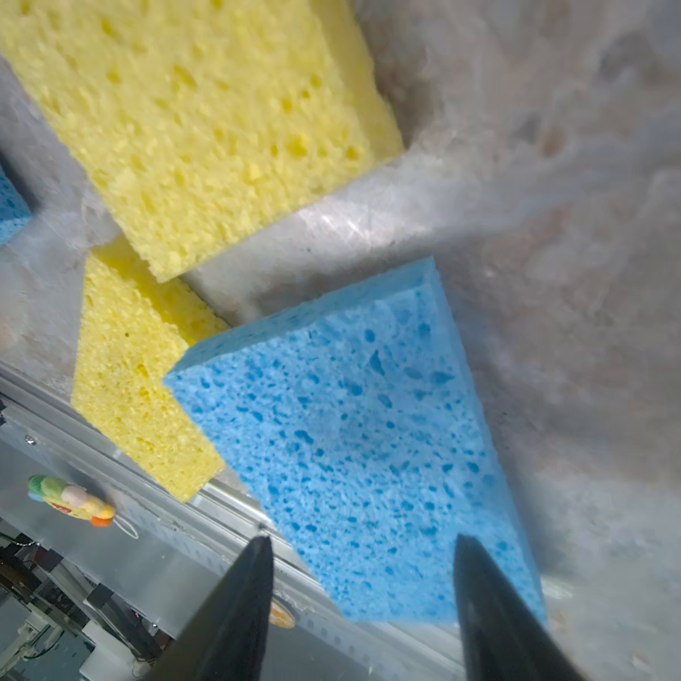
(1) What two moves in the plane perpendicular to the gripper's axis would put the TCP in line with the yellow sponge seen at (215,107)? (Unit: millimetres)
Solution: 27 left and 92 up
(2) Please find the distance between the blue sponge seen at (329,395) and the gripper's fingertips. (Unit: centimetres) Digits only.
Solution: 3.8
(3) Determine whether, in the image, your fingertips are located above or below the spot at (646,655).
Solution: above
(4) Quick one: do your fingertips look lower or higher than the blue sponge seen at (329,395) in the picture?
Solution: lower
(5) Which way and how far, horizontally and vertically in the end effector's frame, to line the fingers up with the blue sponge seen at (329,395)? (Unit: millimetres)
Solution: 7 left and 34 up
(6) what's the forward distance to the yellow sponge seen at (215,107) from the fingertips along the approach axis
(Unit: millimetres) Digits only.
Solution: 23
